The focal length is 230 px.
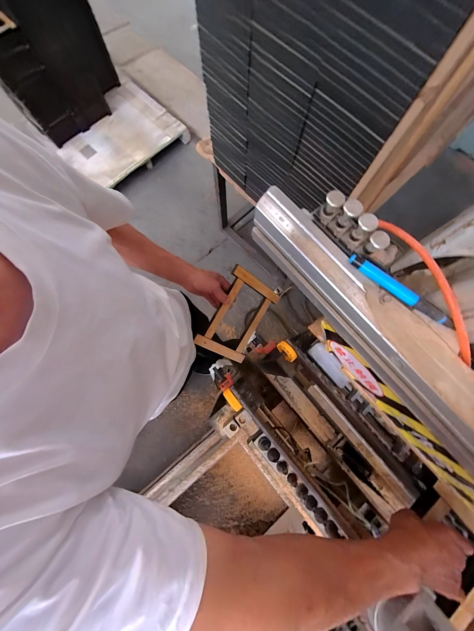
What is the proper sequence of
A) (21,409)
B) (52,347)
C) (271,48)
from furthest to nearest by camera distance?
(271,48), (52,347), (21,409)

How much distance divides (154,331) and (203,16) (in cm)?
80.5

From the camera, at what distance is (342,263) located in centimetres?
25.2

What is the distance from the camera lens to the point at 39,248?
0.593ft

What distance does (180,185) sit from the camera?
1.95 m

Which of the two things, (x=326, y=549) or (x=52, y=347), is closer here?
(x=52, y=347)

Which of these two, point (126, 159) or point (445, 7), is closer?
point (445, 7)

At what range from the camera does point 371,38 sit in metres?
0.35

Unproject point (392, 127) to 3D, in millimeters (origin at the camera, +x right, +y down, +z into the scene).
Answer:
(287, -348, 420)

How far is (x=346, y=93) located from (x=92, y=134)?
2.22 m

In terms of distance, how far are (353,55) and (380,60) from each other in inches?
2.04

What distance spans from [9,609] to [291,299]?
5.287 feet

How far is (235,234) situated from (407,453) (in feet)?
4.79

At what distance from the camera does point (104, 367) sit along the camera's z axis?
0.22 m

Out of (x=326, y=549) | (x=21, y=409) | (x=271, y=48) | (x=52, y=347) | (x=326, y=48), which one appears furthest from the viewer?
(x=271, y=48)

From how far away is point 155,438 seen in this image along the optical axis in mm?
1391

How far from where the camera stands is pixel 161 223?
1.92m

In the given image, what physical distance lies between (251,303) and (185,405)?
2.596ft

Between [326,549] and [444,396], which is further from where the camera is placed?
[326,549]

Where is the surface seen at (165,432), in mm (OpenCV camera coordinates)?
(-443, 728, 1409)

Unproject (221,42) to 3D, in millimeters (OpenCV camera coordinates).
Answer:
(-40, -691, 573)

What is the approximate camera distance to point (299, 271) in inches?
11.90

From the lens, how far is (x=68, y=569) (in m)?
0.16
